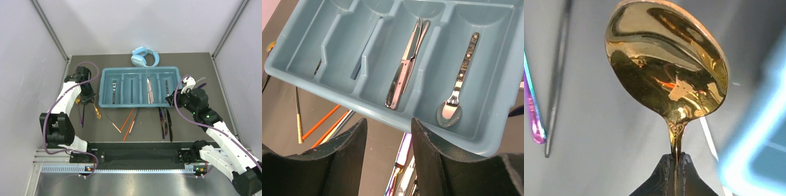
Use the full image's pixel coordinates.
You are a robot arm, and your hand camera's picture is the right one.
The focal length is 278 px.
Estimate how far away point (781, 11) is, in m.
0.211
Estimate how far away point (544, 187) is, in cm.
30.0
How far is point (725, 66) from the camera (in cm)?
11.4
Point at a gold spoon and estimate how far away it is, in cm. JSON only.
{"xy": [667, 60], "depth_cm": 11.5}
